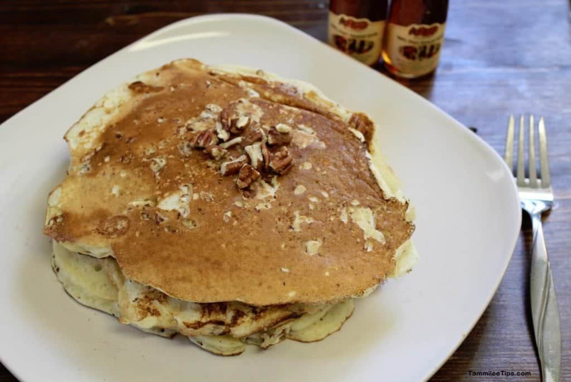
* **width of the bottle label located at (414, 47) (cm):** 3.7
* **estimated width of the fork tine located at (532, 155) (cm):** 0.4
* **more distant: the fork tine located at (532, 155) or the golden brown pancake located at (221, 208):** fork tine
